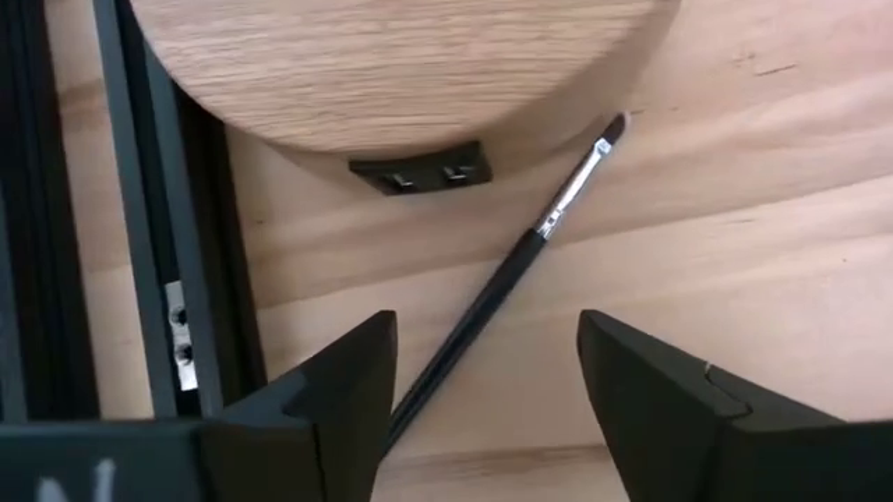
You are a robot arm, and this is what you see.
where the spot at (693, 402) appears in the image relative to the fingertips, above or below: below
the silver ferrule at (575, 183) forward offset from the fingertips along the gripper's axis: 2.5 centimetres
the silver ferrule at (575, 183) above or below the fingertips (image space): above
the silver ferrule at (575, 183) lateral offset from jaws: 2.4 centimetres to the right
